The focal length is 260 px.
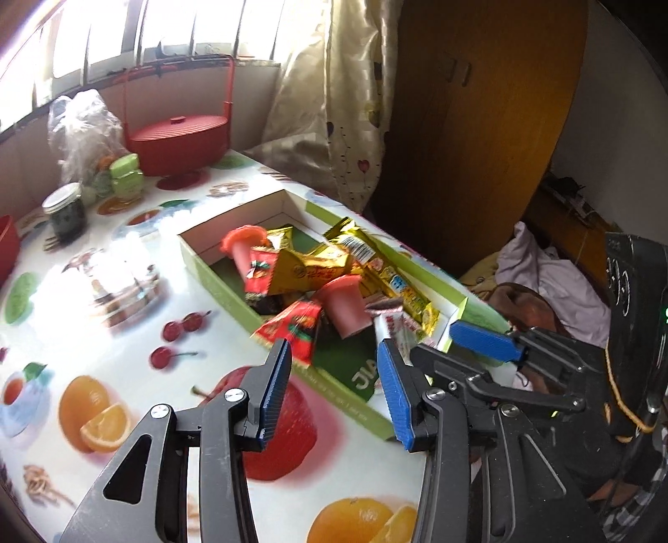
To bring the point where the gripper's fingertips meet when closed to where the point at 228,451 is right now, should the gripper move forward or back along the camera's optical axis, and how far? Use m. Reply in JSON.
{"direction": "back", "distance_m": 0.078}

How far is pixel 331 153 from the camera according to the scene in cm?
63.3

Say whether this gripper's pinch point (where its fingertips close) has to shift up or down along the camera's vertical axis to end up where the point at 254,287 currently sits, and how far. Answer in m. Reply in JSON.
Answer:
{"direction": "up", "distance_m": 0.029}

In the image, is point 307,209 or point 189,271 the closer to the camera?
point 189,271

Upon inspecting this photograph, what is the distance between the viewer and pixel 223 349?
0.183m

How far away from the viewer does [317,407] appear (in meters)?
0.167

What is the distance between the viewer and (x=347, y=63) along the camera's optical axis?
519 millimetres

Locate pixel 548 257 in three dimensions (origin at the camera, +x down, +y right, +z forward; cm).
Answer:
(-10.0, 91.2, 79.5)

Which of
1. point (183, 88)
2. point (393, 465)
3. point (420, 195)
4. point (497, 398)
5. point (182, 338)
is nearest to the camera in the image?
point (497, 398)

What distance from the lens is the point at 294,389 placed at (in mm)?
173

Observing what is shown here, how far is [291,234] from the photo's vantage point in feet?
0.960

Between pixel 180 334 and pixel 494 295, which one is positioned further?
pixel 494 295

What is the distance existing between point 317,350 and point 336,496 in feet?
0.373

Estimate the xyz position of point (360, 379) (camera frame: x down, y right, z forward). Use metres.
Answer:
(0.076, 0.022, 0.186)

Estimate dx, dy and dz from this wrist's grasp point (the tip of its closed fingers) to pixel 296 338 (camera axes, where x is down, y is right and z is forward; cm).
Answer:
(0.1, -2.2, 2.5)

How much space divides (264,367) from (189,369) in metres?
0.112

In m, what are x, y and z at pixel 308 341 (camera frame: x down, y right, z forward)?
(0.037, -0.015, 0.156)

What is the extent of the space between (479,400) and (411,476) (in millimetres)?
93

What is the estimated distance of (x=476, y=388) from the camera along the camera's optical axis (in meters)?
0.100

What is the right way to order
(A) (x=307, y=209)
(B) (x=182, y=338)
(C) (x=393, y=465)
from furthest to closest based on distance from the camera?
1. (A) (x=307, y=209)
2. (B) (x=182, y=338)
3. (C) (x=393, y=465)

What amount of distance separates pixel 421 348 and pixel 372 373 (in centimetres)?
5.9

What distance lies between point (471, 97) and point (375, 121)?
0.384 meters

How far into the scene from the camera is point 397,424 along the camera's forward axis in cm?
7.8

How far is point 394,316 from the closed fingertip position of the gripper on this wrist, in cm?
7.9

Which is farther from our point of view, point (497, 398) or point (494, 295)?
point (494, 295)

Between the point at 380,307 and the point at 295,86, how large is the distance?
740 mm

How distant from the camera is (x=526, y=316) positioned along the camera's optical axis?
605mm
